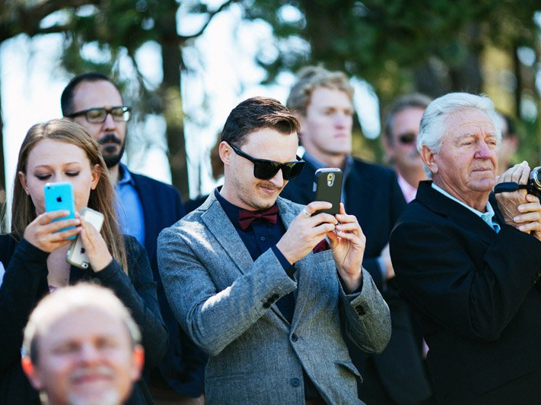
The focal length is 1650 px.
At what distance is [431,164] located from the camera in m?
8.90

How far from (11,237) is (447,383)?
2224 millimetres

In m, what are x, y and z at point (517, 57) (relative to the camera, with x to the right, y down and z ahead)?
(3.85, -2.27, 25.70)

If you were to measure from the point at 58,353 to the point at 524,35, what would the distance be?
1320 cm

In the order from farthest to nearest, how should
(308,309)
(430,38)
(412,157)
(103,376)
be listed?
1. (430,38)
2. (412,157)
3. (308,309)
4. (103,376)

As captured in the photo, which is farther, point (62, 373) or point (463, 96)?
point (463, 96)

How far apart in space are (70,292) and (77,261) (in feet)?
7.15

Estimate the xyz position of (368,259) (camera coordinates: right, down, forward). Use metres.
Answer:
(0.59, 0.34, 9.95)

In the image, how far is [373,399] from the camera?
9.69 meters

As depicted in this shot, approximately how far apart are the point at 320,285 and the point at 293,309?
182 millimetres

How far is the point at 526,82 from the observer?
3063cm

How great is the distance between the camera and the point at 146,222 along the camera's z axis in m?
9.79

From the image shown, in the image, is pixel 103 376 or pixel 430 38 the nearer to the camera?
pixel 103 376

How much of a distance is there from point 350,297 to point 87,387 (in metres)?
2.92

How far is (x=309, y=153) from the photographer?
11111 mm

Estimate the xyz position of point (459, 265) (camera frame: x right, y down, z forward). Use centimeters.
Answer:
(92, 31, 799)

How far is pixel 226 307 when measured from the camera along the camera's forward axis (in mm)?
7035

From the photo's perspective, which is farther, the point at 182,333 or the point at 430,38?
the point at 430,38

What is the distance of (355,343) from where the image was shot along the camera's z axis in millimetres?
7825

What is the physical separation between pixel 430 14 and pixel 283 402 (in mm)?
8262

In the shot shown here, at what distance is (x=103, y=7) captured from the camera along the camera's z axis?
14.0m

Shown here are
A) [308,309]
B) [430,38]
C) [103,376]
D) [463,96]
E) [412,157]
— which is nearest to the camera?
[103,376]

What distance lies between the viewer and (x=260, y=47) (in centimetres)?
1574
